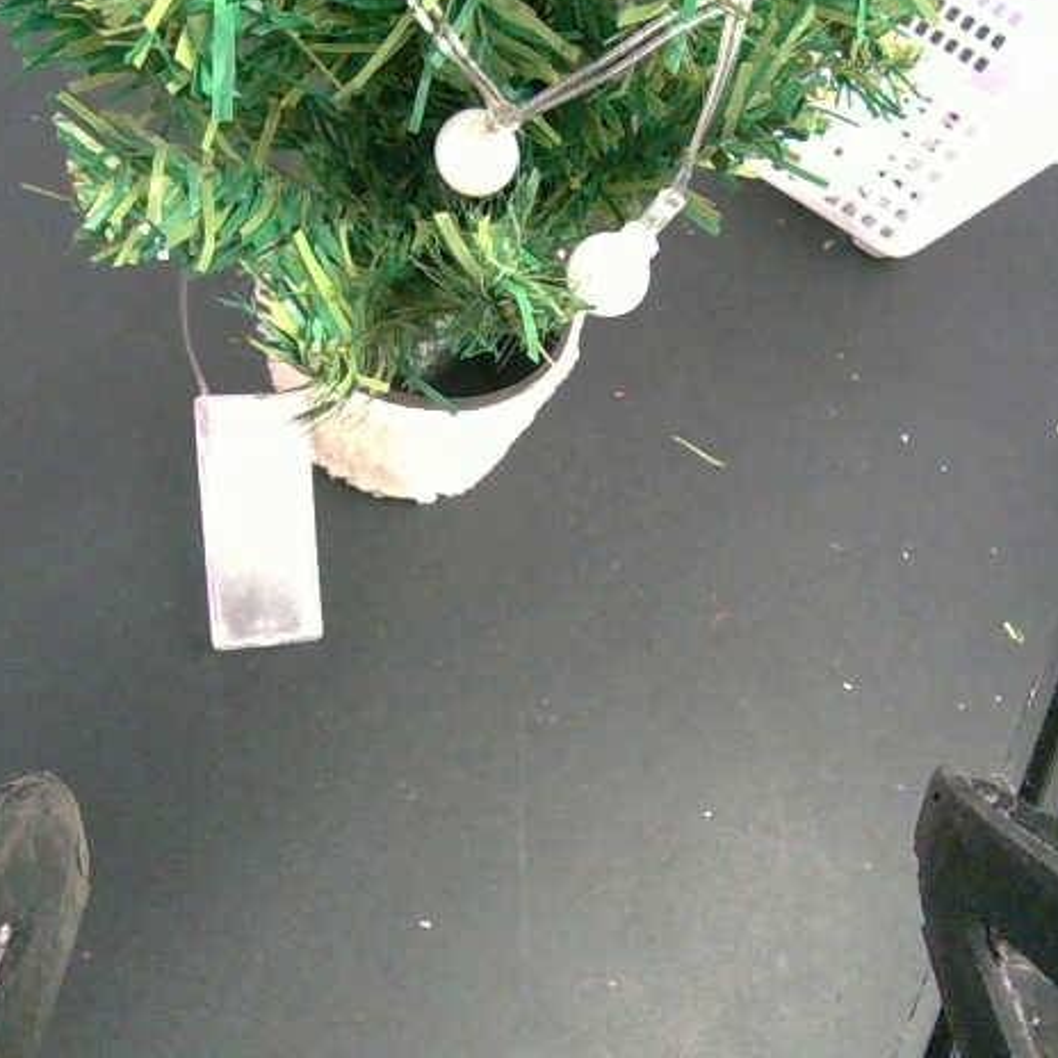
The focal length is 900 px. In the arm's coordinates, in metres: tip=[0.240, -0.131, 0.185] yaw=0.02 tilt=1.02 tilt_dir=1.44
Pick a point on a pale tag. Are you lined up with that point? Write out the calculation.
Pale tag: pixel (261, 523)
Where the gripper would land if it went straight down: (360, 975)
Gap right in the image ≈ -0.044 m
Gap up in the image ≈ 0.122 m
Image right, in the arm's axes = (cos(yaw), sin(yaw)) = (cos(0.02), sin(0.02)) = (1.000, 0.020)
Image up, in the arm's axes = (-sin(yaw), cos(yaw)) = (-0.020, 1.000)
Move = gap right · image right + gap up · image up = -0.044 · (1.000, 0.020) + 0.122 · (-0.020, 1.000) = (-0.046, 0.121) m
Goal = tip + move = (0.240, -0.131) + (-0.046, 0.121) = (0.194, -0.010) m
Distance to move = √((-0.046)² + 0.121²) = 0.129 m
Lined up (within 0.02 m)? 0.129 ≥ 0.02, so no
